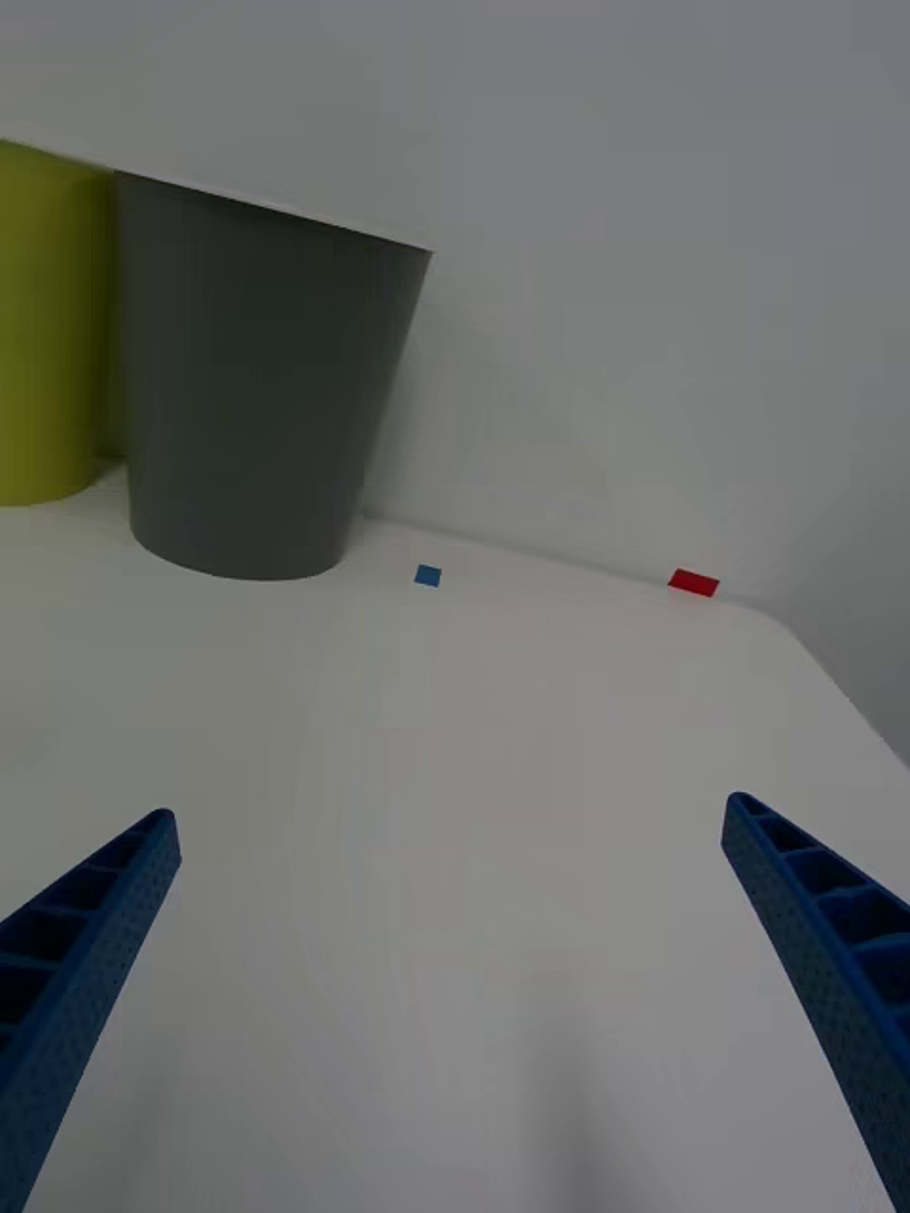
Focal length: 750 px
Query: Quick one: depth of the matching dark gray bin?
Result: 438 mm
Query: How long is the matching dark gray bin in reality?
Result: 226 mm
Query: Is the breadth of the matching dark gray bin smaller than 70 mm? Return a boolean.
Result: false
